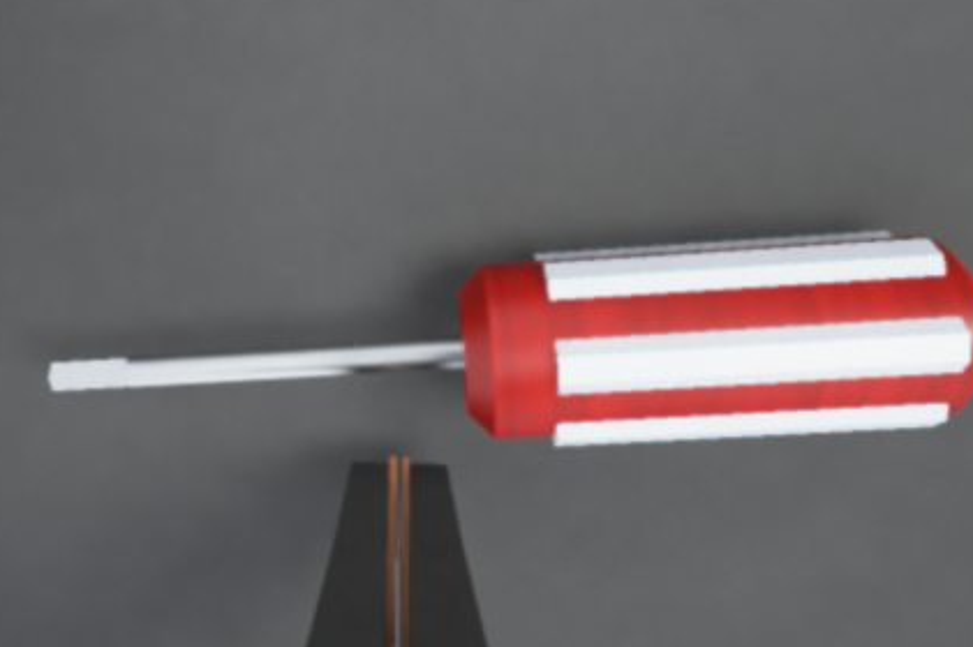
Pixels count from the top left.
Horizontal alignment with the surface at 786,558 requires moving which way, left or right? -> Right
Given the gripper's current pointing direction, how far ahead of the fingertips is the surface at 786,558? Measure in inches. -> Around 0.3 in
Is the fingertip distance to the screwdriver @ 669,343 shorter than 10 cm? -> Yes
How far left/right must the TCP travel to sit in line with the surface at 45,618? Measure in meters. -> Left 0.060 m
